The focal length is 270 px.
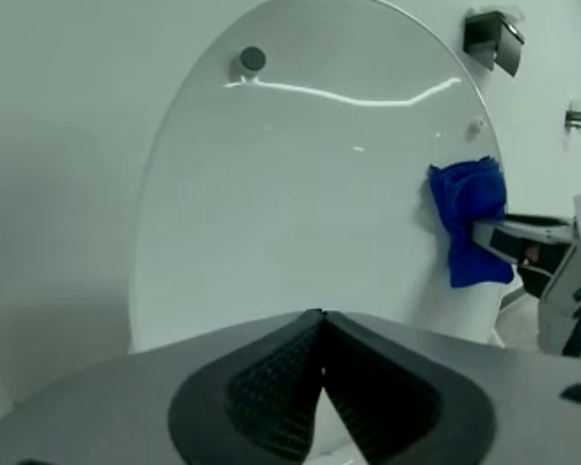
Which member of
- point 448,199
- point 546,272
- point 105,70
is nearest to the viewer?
point 546,272

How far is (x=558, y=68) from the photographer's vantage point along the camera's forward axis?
0.776 metres

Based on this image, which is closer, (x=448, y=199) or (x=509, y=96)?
(x=448, y=199)

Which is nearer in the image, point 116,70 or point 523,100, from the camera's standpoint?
point 116,70

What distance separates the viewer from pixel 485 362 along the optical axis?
63 mm

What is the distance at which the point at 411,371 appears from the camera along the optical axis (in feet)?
0.216

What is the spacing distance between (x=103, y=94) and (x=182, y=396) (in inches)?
16.52

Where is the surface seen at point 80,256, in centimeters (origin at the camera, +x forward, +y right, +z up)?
(39.0, -33.9, -5.0)

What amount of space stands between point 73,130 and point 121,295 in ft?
0.911

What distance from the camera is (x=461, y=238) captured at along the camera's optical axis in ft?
0.812

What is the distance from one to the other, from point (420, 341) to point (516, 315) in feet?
5.244

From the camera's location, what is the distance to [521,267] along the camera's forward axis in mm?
176

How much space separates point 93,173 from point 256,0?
0.369 m

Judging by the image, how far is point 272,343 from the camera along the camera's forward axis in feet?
0.285

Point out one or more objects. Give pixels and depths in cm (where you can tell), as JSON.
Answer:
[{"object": "cloth", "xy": [466, 220], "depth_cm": 23.9}, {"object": "lid", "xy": [285, 187]}]

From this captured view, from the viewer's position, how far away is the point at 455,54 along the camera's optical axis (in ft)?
1.670

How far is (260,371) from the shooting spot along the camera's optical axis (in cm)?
7.5

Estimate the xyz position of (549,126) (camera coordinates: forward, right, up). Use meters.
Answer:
(0.862, 1.224, 0.449)
